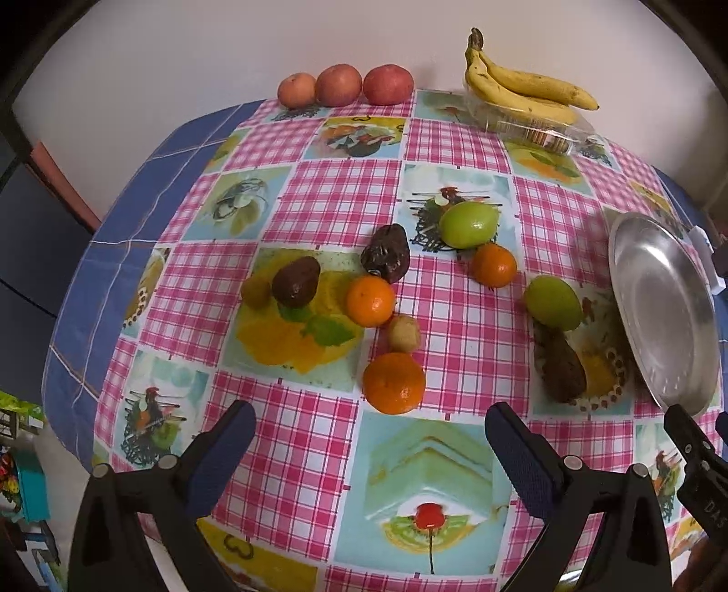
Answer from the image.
Quick check: how far is the surface at (536, 211) from the surface at (292, 322)? (in meters) Answer in JSON.
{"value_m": 0.263}
Can you tell me which is farther away, the surface at (298, 348) or the surface at (382, 404)? Answer in JSON.
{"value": "surface at (298, 348)"}
From this vantage point, how far off is the surface at (536, 211)? (in meters) Answer in JSON.
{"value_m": 0.237}
The surface at (538, 480) and the surface at (292, 322): which is further from the camera? Answer in JSON.
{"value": "surface at (292, 322)"}
what depth is the surface at (285, 337) at
(in meters) Answer in JSON.
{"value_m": 0.215}
